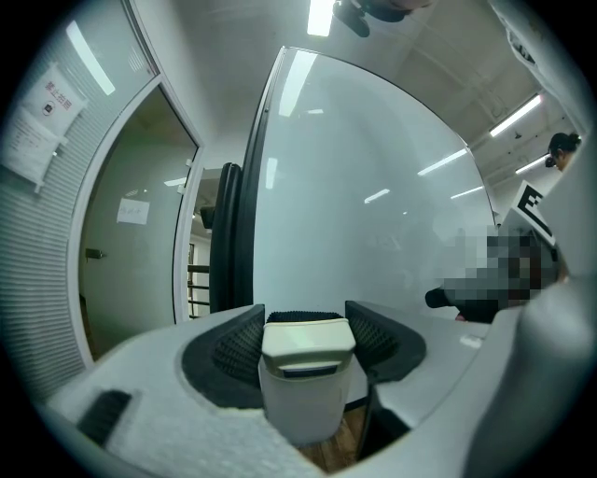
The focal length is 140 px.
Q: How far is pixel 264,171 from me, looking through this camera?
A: ~14.7 centimeters
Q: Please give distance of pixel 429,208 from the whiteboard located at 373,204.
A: ~14.4 centimeters
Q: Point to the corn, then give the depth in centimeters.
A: no corn in view
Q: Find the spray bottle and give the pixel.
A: no spray bottle in this image
